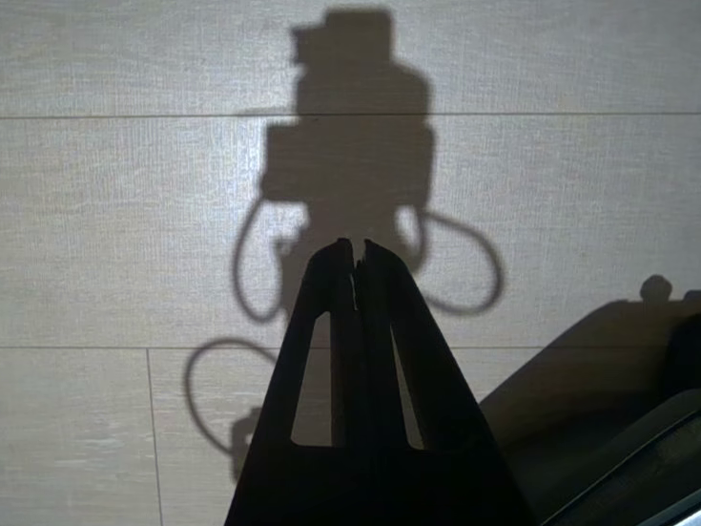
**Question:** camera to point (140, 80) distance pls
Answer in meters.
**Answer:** about 0.49 meters

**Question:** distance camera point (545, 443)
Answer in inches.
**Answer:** about 22 inches

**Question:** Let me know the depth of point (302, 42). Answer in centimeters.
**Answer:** about 49 centimeters

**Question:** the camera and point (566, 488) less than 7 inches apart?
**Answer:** no

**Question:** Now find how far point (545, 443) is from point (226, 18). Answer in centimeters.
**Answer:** about 44 centimeters

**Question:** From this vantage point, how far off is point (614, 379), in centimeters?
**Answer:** about 57 centimeters

